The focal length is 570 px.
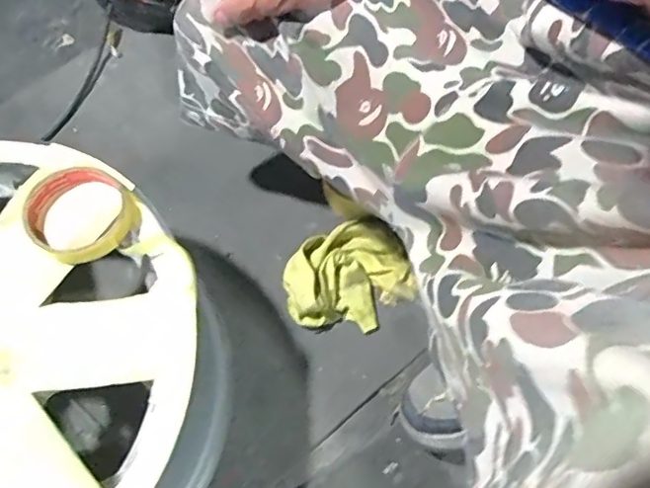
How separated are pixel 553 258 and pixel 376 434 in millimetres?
337

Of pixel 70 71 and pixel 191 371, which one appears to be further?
pixel 70 71

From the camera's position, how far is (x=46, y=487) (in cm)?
41.7

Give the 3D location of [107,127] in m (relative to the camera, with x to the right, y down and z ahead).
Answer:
(-0.284, -0.151, 0.739)

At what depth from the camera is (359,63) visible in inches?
17.10

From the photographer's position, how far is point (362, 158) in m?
0.420

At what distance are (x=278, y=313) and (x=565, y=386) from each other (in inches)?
18.67

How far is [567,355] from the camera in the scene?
0.609 feet

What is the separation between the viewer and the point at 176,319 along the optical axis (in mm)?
453

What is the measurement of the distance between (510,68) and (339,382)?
364 millimetres

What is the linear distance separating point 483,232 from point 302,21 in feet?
0.765

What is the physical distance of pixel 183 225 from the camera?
67.7 cm

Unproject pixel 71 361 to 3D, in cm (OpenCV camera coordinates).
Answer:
(-20.1, 9.3, 45.0)

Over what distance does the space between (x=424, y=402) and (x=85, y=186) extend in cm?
36.9

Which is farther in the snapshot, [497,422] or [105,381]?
[105,381]

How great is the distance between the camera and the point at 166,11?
74.1 cm

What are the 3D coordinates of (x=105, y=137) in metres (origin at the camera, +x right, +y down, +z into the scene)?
(-0.283, -0.137, 0.731)

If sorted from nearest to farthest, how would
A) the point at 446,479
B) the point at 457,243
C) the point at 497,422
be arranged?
1. the point at 497,422
2. the point at 457,243
3. the point at 446,479

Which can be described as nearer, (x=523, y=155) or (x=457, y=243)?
(x=523, y=155)

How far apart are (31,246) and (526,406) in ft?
1.400

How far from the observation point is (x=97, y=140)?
28.72 inches

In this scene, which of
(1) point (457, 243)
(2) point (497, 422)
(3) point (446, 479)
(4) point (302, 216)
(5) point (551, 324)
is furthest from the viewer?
(4) point (302, 216)

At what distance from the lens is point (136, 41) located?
2.562 feet
